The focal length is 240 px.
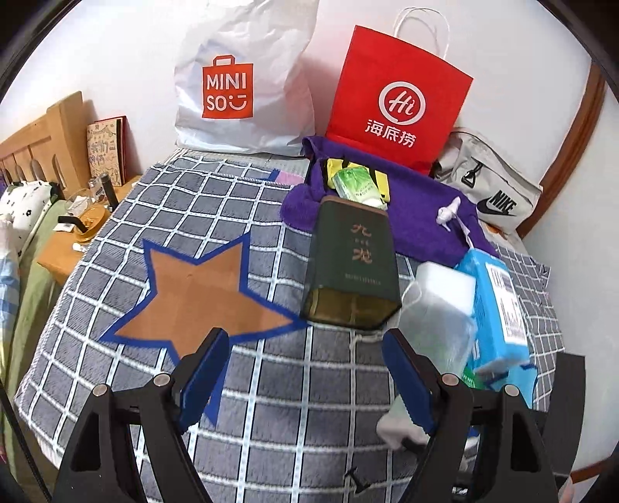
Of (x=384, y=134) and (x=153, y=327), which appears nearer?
(x=153, y=327)

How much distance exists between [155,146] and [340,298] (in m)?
0.660

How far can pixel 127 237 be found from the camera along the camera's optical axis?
221 mm

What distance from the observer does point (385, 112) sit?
0.333 metres

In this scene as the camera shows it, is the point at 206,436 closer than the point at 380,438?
Yes

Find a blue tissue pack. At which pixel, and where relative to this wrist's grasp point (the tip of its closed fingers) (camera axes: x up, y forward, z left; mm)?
[499,310], offset (-14, 78, -228)

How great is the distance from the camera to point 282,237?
271mm

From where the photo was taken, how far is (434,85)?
0.881 feet

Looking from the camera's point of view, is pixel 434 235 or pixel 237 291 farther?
pixel 434 235

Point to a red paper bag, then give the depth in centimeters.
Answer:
[394, 105], 31.8 centimeters

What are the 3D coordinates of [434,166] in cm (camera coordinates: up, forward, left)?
(23.0, 44.0, -28.8)

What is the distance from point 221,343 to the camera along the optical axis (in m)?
0.101

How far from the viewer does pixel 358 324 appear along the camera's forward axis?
0.219 m

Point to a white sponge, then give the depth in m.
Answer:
(445,283), 0.236 m

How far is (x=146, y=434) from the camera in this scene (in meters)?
0.043

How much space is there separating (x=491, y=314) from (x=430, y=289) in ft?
0.281

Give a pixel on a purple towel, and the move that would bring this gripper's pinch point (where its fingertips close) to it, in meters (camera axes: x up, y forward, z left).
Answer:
[418, 217], offset (0.122, 0.233, -0.190)

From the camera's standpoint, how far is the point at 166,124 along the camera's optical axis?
45.6cm

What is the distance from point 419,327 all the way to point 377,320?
67 millimetres

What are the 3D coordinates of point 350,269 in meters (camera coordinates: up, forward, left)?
(0.000, 0.190, -0.036)

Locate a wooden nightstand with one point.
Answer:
(65, 252)

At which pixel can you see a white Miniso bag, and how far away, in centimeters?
(240, 85), 24.7 centimeters

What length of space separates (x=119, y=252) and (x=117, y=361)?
0.123m
